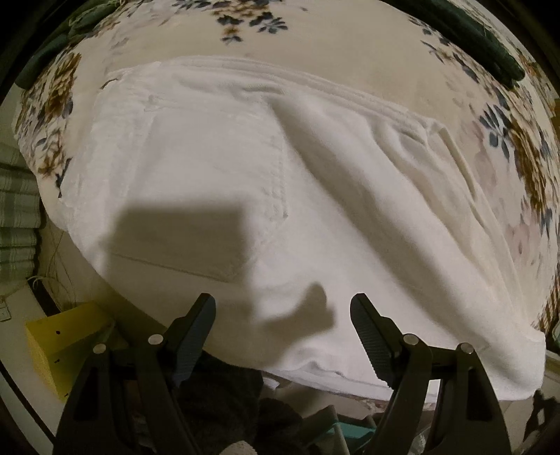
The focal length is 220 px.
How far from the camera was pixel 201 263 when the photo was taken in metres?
0.145

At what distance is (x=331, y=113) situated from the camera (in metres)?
0.149

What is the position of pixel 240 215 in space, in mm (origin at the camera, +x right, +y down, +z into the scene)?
(-29, -15, 145)

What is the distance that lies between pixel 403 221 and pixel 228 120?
0.160 m

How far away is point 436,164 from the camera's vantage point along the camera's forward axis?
150 mm

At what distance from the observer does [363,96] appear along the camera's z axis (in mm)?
152

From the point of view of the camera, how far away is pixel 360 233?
0.505 ft

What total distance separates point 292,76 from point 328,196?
0.117 metres

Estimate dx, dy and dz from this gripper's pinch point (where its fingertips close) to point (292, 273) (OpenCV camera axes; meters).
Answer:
(0.007, -0.010, 0.014)

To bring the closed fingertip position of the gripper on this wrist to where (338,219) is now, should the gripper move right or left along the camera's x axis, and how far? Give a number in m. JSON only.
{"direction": "right", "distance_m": 0.042}

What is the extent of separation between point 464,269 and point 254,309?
199 mm

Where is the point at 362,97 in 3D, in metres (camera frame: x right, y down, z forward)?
(0.072, -0.125, 0.152)

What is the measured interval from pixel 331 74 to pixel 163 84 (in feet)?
0.562

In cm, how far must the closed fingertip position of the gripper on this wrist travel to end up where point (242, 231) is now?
5.0

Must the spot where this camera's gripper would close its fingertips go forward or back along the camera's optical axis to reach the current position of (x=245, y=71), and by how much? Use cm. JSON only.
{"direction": "forward", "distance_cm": 2.6}

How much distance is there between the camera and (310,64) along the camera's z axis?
6.12 inches

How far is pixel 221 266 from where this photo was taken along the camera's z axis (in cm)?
14.5

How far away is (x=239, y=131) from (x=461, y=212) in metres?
0.216

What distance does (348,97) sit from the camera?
152mm

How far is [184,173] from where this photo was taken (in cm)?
14.7

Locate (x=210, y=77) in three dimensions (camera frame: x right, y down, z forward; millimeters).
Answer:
(-70, -156, 157)

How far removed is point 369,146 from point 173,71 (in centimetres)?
21.6
